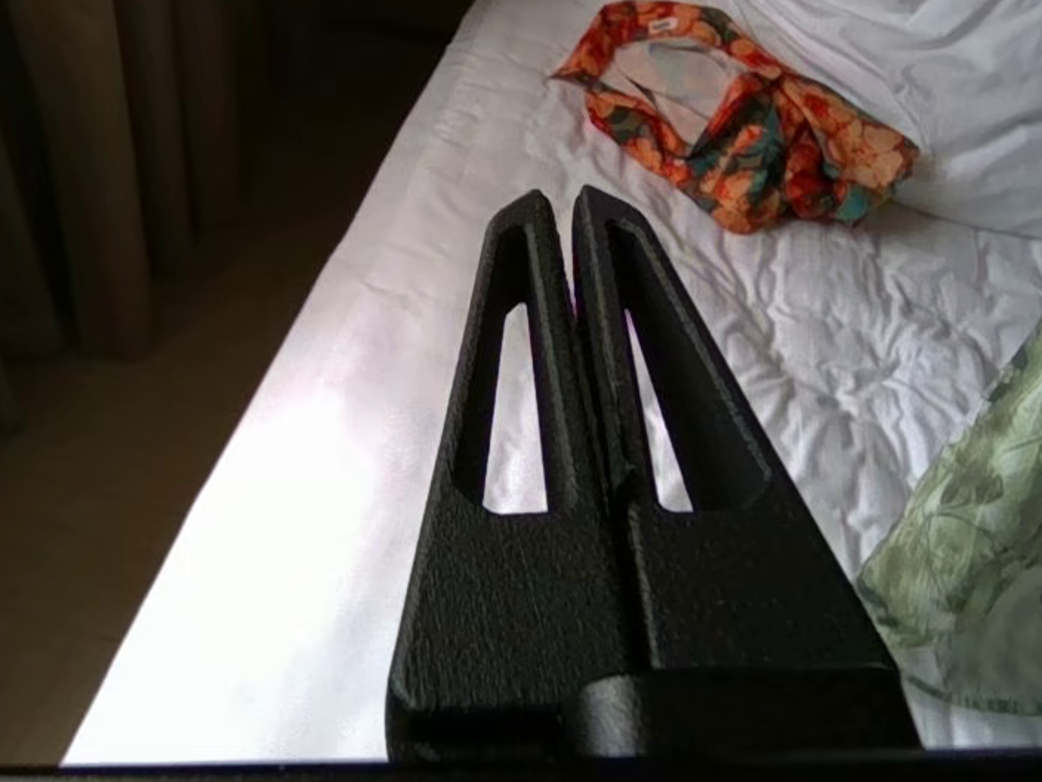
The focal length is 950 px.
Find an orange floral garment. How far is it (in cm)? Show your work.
Position in the image: (791, 154)
Endpoints: (685, 191), (775, 59)
Span in pixels = √((775 − 685)² + (191 − 59)²) = 160 px
Physical span ≈ 19.9 cm
Depth = focal length × physical span / span in pixels = 950 × 19.9 / 160 = 118.2 cm
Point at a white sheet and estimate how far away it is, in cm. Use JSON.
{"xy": [869, 322], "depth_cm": 103.1}
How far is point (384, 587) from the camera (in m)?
0.739
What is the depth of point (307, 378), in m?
0.891
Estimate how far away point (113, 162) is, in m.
1.325
